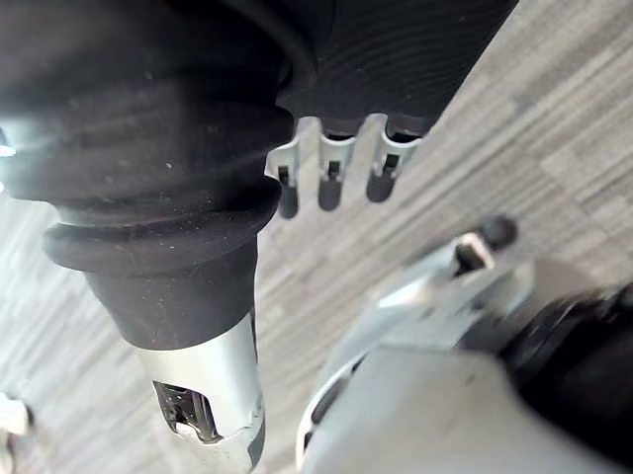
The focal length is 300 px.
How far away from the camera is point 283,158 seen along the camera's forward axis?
0.14 m

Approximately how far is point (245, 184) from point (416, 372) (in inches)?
6.86

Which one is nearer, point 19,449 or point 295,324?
point 295,324

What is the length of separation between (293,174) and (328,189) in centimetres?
5.4

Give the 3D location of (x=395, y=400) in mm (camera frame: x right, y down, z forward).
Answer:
(49, 87, 171)

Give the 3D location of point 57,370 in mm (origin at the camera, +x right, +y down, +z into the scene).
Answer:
(-874, 420, 1023)

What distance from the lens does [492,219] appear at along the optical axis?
507 mm

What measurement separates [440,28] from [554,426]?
159 millimetres

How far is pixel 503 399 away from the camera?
5.62 inches

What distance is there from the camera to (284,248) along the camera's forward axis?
677mm

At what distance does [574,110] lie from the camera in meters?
0.46

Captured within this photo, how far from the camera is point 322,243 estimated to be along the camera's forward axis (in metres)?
0.64

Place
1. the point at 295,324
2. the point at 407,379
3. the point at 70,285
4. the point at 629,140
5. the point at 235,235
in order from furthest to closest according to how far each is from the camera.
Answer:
the point at 70,285 > the point at 295,324 > the point at 629,140 > the point at 407,379 > the point at 235,235

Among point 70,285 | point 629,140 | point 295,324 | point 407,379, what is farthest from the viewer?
point 70,285

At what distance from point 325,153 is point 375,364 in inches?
6.16

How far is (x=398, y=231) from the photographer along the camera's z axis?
22.46 inches

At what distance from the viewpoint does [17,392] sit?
114.1 centimetres

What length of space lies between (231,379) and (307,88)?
7.8 cm

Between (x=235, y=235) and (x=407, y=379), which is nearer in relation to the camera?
(x=235, y=235)

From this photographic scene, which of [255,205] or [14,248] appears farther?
[14,248]

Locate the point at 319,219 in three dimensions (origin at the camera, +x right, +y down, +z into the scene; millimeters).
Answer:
(22, -64, 640)

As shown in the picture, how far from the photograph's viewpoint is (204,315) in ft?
0.23

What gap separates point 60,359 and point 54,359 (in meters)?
0.04
